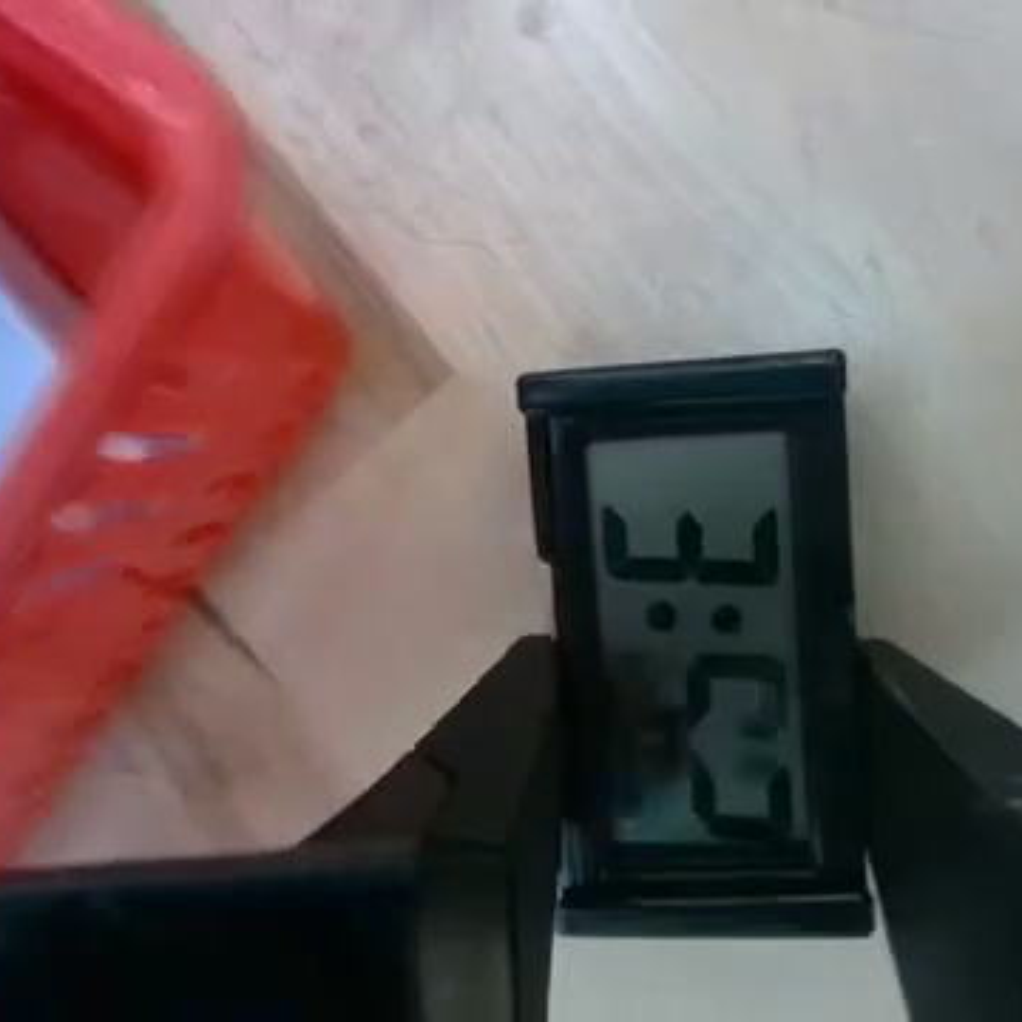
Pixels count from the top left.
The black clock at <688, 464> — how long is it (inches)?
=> I'd say 2.3 in.
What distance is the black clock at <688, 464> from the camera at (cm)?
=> Roughly 9.2 cm.
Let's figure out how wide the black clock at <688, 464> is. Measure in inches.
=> I'd put it at 1.2 in.
